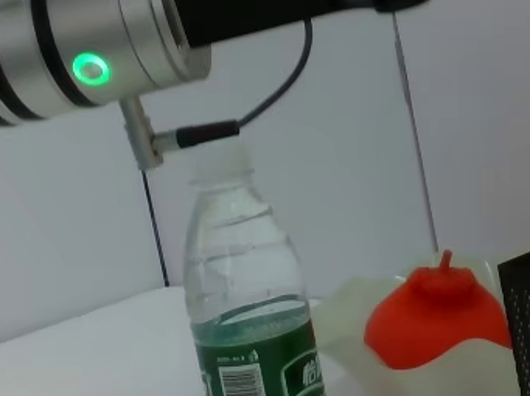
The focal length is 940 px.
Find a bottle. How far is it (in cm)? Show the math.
Location: (246, 298)
Endpoints: (193, 335), (308, 312)
Span in pixels = sqrt((308 - 193)**2 + (335 - 312)**2) = 117 px
Real span ~ 5.8 cm
Distance from the camera = focal length * real span / span in pixels = 940 * 5.8 / 117 = 46.6 cm
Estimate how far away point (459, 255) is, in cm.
69.5
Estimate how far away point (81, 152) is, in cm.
96.7
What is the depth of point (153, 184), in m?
1.00
